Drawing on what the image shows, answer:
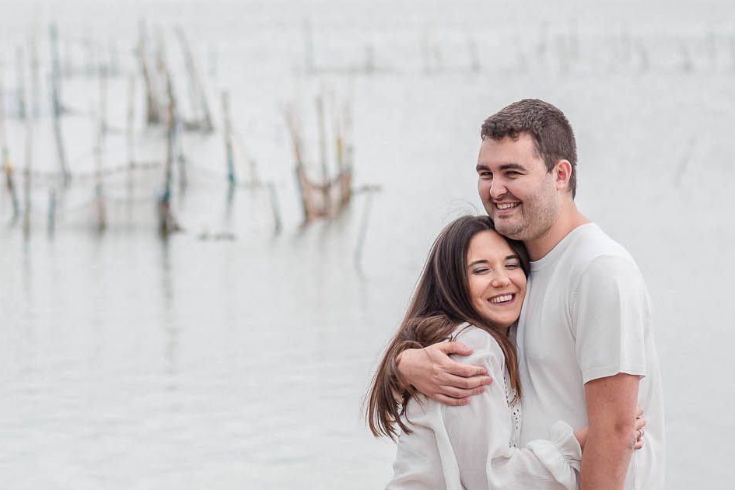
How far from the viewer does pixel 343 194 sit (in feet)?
91.2

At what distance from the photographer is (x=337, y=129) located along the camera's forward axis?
90.4 feet

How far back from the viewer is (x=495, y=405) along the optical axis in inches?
163

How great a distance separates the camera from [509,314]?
420 centimetres

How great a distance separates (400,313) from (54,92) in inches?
776

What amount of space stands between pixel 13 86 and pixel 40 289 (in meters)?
43.9

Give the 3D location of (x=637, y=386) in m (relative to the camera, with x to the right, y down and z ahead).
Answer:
(0.58, 0.31, 4.05)

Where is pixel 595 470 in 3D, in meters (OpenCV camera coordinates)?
(0.49, 0.49, 4.05)

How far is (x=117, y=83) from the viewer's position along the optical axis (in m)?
65.2

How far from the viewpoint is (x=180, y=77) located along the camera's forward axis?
69.1m

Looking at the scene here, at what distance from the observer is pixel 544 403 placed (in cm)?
418

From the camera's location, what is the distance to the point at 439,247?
13.8 feet

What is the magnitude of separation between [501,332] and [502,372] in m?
0.09

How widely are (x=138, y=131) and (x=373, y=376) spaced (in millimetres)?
41608

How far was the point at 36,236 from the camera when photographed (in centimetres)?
2555

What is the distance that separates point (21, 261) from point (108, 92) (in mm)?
38243

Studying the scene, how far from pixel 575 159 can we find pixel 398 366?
658 mm

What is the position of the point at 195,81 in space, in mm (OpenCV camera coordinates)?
(-3598, -3429, 38863)
